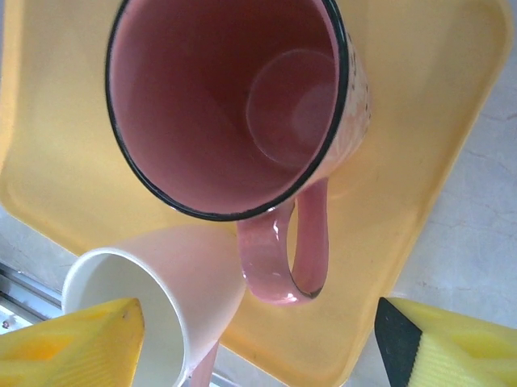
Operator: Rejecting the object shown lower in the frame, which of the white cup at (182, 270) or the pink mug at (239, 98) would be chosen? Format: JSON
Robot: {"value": "the pink mug"}
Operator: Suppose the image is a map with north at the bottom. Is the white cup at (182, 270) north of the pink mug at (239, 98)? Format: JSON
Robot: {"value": "yes"}
